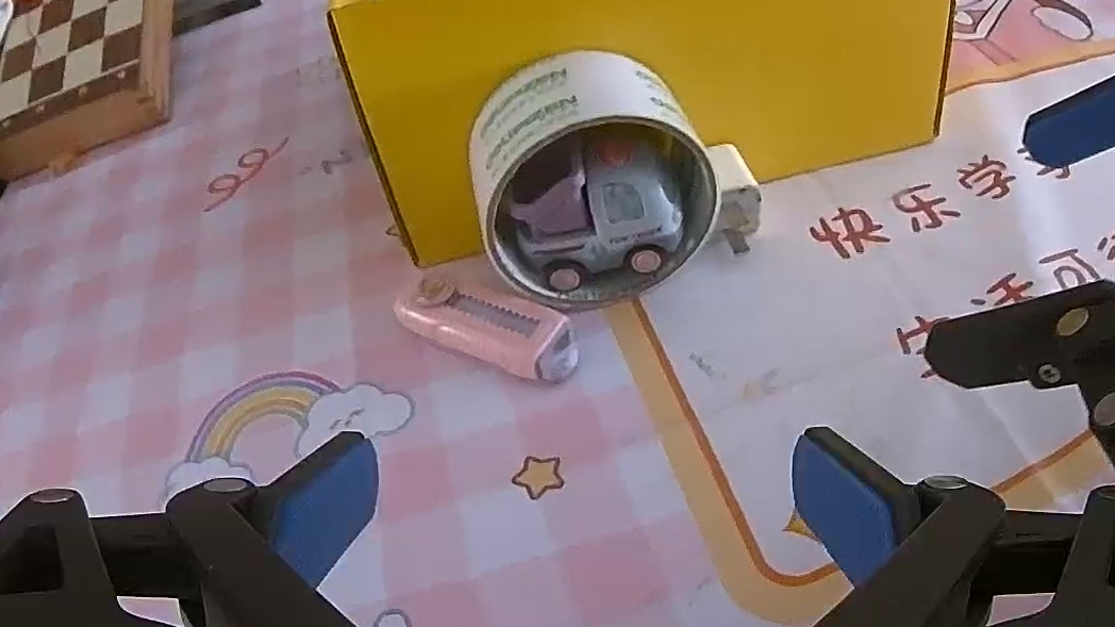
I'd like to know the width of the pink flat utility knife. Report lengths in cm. 2.6
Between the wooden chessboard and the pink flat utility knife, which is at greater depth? wooden chessboard
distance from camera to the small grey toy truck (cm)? 27.1
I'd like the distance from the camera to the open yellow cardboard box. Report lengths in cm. 27.9
